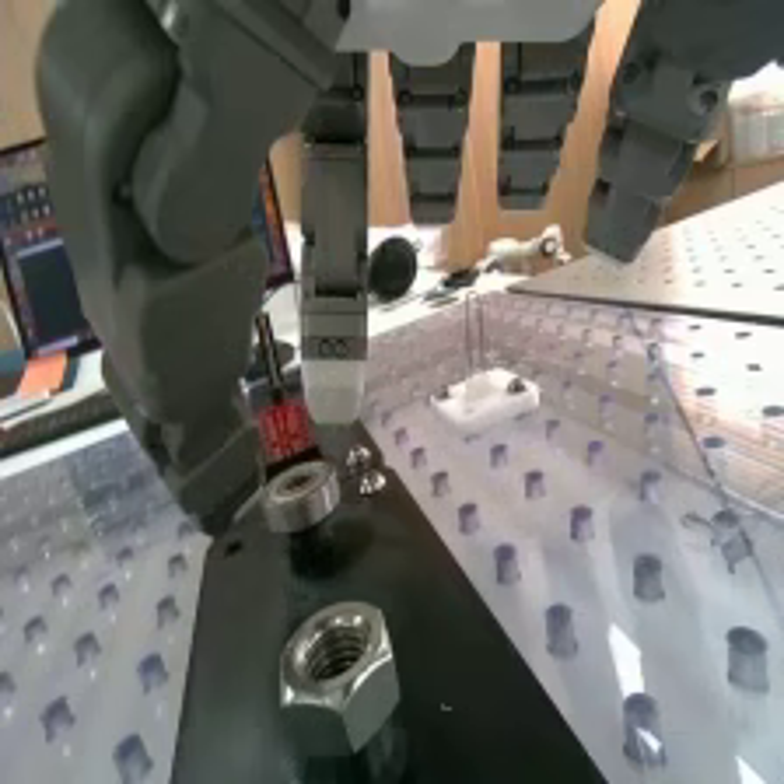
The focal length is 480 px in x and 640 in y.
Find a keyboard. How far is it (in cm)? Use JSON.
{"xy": [96, 411], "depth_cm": 79.1}
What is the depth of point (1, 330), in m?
2.175
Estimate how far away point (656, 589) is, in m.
0.107
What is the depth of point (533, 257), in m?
2.687
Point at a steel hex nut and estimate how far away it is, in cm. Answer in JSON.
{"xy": [355, 680], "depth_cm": 7.3}
